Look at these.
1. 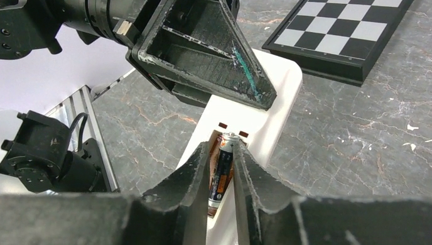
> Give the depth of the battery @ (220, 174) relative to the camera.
approximately 151 millimetres
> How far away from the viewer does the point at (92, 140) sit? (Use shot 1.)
approximately 524 millimetres
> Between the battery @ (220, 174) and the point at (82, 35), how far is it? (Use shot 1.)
approximately 189 millimetres
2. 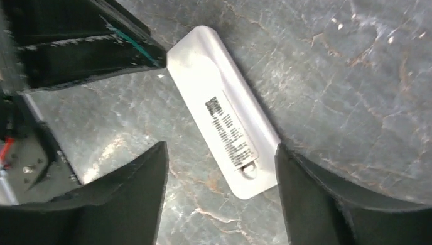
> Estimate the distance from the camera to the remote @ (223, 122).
approximately 194 millimetres
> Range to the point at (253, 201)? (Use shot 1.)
approximately 72 millimetres
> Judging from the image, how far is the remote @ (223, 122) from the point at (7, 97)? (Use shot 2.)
approximately 310 millimetres
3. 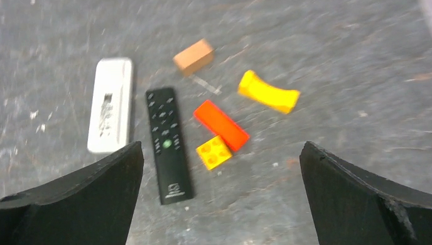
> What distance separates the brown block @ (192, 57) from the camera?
approximately 371 millimetres
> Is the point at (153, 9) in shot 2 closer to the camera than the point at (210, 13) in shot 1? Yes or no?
no
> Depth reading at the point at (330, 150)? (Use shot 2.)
approximately 181 millimetres
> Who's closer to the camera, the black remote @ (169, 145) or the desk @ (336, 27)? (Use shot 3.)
the black remote
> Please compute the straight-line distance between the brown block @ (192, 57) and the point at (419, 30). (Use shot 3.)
approximately 360 millimetres
